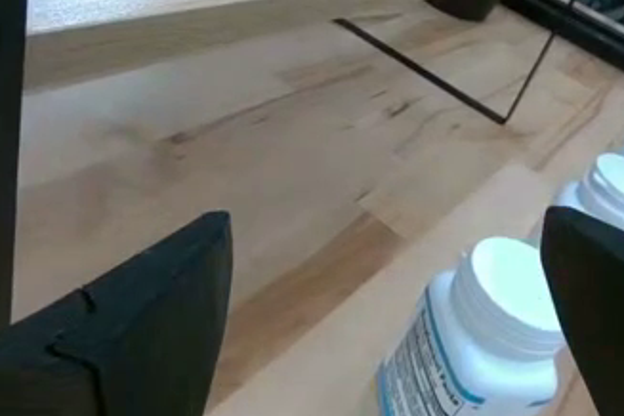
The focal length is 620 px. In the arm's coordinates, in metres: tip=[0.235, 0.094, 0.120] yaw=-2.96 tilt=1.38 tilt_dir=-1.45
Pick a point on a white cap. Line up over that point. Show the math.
White cap: at (500, 287)
Spot straight below the gripper: below the picture
Error right in the picture ≈ 0.063 m
Error up in the picture ≈ 0.055 m
Picture right, in the arm's axes = (cos(yaw), sin(yaw)) = (cos(-2.96), sin(-2.96)) = (-0.984, -0.181)
Picture up, in the arm's axes = (-sin(yaw), cos(yaw)) = (0.181, -0.984)
Move = error right * picture right + error up * picture up = 0.063 * (-0.984, -0.181) + 0.055 * (0.181, -0.984) = (-0.052, -0.066) m
Goal = tip + move = (0.235, 0.094) + (-0.052, -0.066) = (0.183, 0.028) m
Length of the move = sqrt((-0.052)^2 + (-0.066)^2) = 0.084 m
Lined up to begin with (within 0.02 m)? 0.084 >= 0.02, so no
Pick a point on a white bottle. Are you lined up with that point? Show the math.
White bottle: at (466, 380)
Spot straight below the gripper: below the picture
Error right in the picture ≈ 0.061 m
Error up in the picture ≈ 0.041 m
Picture right, in the arm's axes = (cos(yaw), sin(yaw)) = (cos(-2.96), sin(-2.96)) = (-0.984, -0.181)
Picture up, in the arm's axes = (-sin(yaw), cos(yaw)) = (0.181, -0.984)
Move = error right * picture right + error up * picture up = 0.061 * (-0.984, -0.181) + 0.041 * (0.181, -0.984) = (-0.053, -0.051) m
Goal = tip + move = (0.235, 0.094) + (-0.053, -0.051) = (0.182, 0.043) m
Length of the move = sqrt((-0.053)^2 + (-0.051)^2) = 0.074 m
Lined up (within 0.02 m)? 0.074 >= 0.02, so no
